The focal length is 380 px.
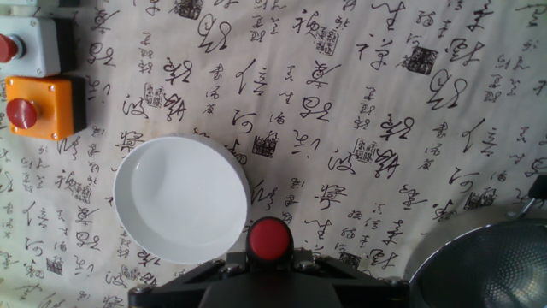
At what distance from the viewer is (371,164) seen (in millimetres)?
533

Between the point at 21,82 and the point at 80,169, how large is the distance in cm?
15.6

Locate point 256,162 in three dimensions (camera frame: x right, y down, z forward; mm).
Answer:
(-28, 18, 557)

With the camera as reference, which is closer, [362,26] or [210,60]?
[362,26]

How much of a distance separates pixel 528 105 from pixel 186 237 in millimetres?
490

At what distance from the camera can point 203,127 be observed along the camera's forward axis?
1.815 ft

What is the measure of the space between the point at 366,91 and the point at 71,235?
524mm

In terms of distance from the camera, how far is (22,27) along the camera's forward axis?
475mm

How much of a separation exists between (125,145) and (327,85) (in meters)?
0.311

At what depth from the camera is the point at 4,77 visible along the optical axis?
56.5 cm

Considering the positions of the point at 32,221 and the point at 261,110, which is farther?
the point at 32,221

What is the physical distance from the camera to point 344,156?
21.04 inches

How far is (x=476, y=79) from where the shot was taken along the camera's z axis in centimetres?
48.0

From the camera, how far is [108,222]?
625mm

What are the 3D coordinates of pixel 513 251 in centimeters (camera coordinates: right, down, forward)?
(33.4, 14.3, 54.6)

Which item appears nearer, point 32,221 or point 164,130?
point 164,130

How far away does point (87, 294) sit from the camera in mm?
674

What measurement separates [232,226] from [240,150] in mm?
109

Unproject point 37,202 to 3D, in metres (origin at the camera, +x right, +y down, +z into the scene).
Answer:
(-0.388, 0.084, 0.631)

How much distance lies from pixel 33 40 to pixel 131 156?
0.184 metres

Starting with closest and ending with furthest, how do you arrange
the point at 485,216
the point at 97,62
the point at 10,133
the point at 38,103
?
the point at 485,216 → the point at 38,103 → the point at 97,62 → the point at 10,133

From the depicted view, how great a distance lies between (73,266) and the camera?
0.661 metres

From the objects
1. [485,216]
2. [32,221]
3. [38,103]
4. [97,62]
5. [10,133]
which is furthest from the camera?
[32,221]
